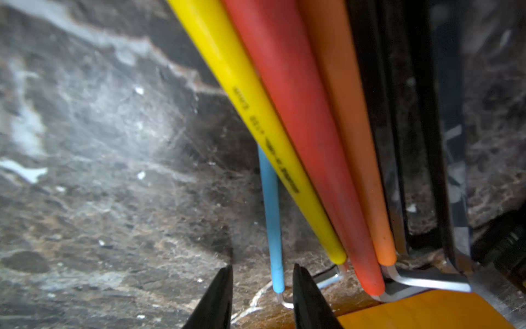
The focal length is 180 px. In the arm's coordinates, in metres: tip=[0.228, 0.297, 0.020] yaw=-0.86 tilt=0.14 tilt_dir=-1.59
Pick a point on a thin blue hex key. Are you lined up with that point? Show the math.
Thin blue hex key: pixel (273, 228)
Where the gripper would land: (260, 259)
Gap right in the picture: about 0.006 m
Gap up in the picture: about 0.025 m
Picture right, in the arm's axes = (cos(yaw), sin(yaw)) = (cos(-0.86), sin(-0.86)) = (0.652, -0.758)
Picture up, in the arm's axes = (-sin(yaw), cos(yaw)) = (0.758, 0.652)
Move = gap right * picture right + gap up * picture up = 0.006 * (0.652, -0.758) + 0.025 * (0.758, 0.652) = (0.023, 0.012) m
New position = tip + move = (0.228, 0.297) + (0.023, 0.012) = (0.251, 0.309) m
Distance to move = sqrt(0.023^2 + 0.012^2) = 0.026 m
Lined up (within 0.02 m)? 0.026 >= 0.02, so no
